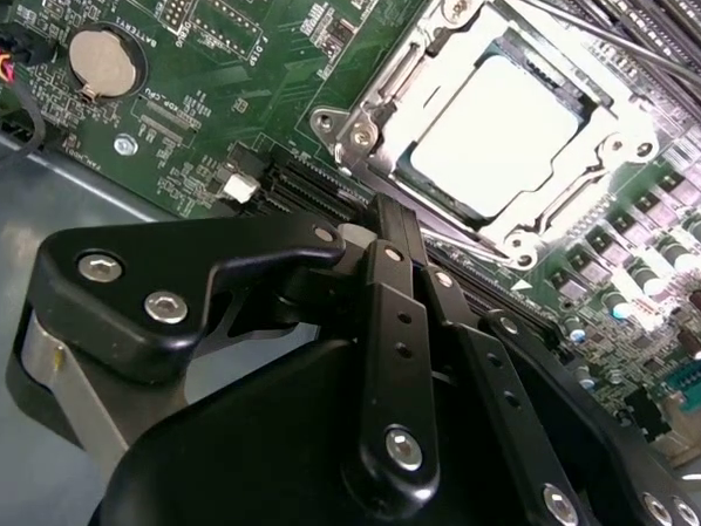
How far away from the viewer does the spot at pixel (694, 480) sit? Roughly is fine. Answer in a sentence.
Measured from the camera, the spot at pixel (694, 480) is 8 in away.
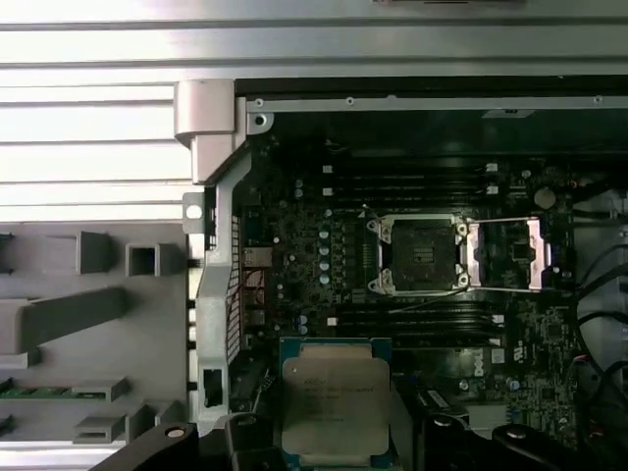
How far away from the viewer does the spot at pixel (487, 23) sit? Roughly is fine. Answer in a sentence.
Measured from the camera, the spot at pixel (487, 23) is 15 in away.
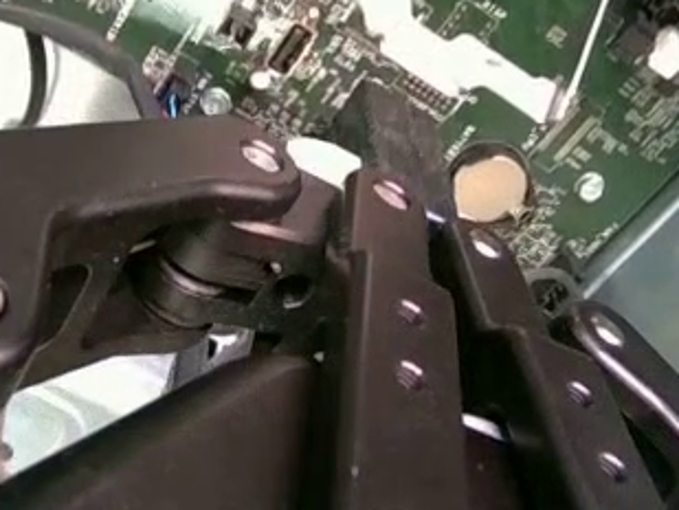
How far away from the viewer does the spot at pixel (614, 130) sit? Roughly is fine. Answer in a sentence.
Measured from the camera, the spot at pixel (614, 130) is 9 in away.
